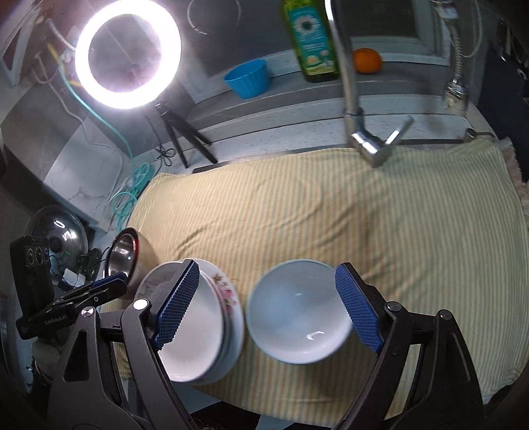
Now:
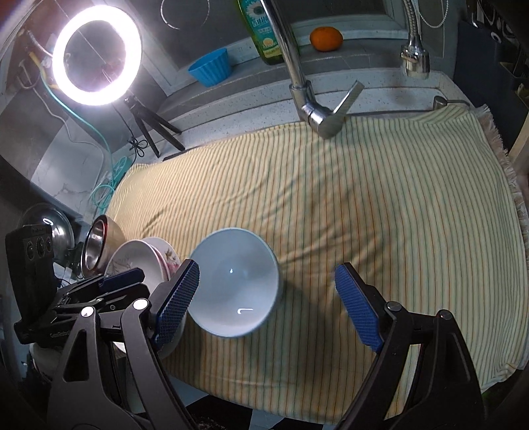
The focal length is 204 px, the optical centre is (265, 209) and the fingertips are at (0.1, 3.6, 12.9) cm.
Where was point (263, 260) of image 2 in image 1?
[324, 287]
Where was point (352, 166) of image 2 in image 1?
[400, 197]
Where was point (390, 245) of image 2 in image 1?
[432, 271]
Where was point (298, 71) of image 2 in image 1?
[354, 99]
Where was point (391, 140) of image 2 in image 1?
[431, 172]
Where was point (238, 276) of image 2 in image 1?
[302, 304]
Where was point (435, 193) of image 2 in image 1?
[468, 224]
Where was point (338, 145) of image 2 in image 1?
[386, 175]
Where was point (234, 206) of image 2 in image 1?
[288, 232]
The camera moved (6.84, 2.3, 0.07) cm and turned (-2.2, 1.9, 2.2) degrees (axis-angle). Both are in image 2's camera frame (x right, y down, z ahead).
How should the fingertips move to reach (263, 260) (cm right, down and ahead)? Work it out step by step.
Match in image 1: (324, 287)
Lens distortion: too large to triangulate
Depth by eye: about 19.7 cm
Right of the camera = (x - centre x) * depth / focal length = (263 - 265) * 19.7 / 204 = -0.2 cm
Down from the camera = (y - centre y) * depth / focal length = (260 - 209) * 19.7 / 204 = 4.9 cm
From the fingertips = (right, down, depth) - fingertips = (-0.2, 4.9, 19.7) - (0.1, 3.6, 12.9) = (-0.3, 1.3, 6.8) cm
Is that point where the fingertips would close? no
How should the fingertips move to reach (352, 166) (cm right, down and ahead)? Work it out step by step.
Match in image 1: (400, 197)
Lens distortion: too large to triangulate
Depth by eye: about 24.9 cm
Right of the camera: about 11.6 cm
Down from the camera: about -5.7 cm
From the fingertips = (right, down, depth) - fingertips = (11.6, -5.7, 24.9) - (0.1, 3.6, 12.9) = (11.5, -9.3, 12.0) cm
Is that point where the fingertips would close? no
